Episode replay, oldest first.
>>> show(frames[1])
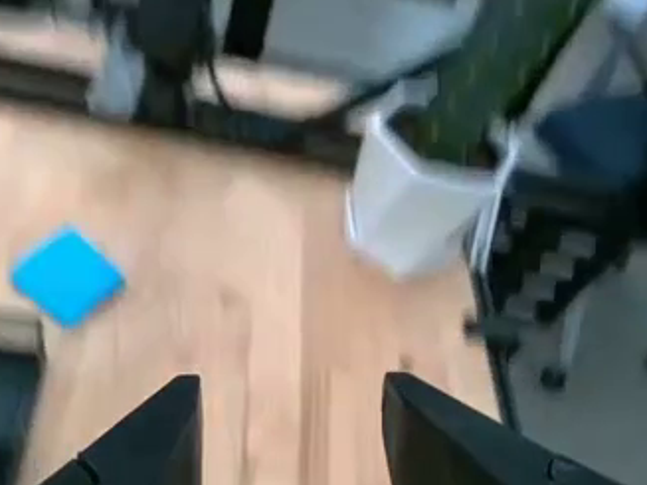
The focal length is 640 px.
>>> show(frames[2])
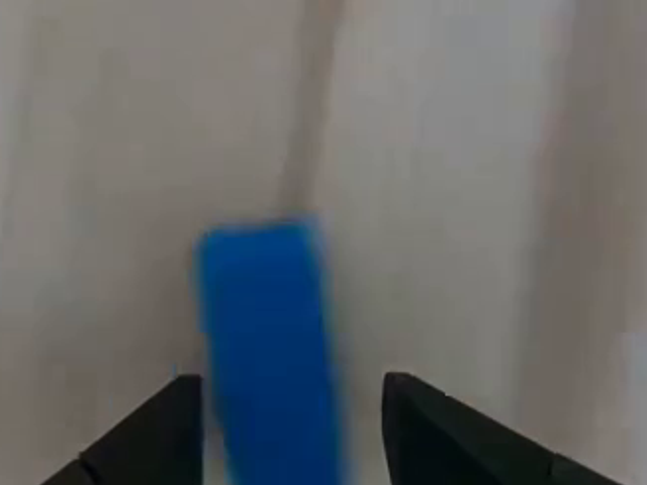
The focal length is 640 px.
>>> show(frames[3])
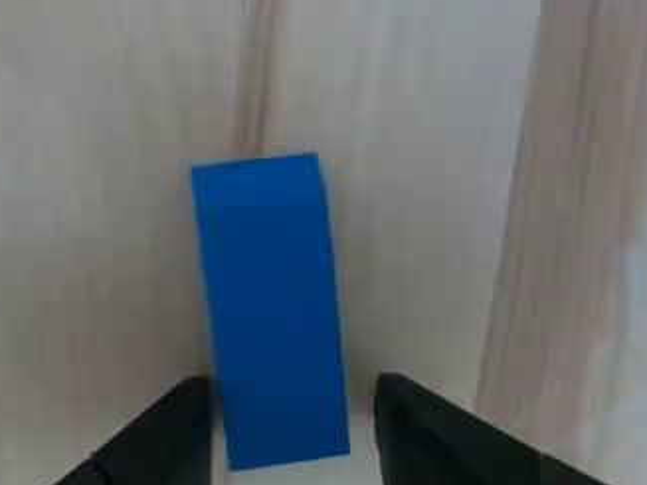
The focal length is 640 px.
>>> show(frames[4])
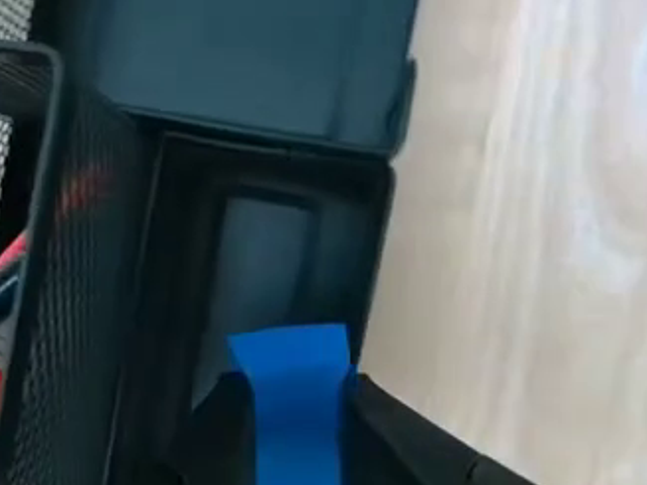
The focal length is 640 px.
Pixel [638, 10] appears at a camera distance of 18.4 centimeters.
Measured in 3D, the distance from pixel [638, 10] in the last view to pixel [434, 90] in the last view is 5.5 centimeters.
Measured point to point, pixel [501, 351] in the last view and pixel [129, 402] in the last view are 10.6 centimeters apart.
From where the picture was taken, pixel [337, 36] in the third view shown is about 9.9 centimeters away.
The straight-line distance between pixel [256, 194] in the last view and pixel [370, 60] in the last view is 4.8 centimeters.
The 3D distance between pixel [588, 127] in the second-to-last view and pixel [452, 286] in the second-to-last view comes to 3.3 centimeters.
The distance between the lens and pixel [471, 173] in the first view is 61.8 centimeters.
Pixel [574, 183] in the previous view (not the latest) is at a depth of 11.0 centimeters.
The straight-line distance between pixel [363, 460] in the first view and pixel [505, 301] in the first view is 44.5 centimeters.
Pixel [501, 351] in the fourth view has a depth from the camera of 18.2 centimeters.
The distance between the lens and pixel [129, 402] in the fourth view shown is 17.8 centimeters.
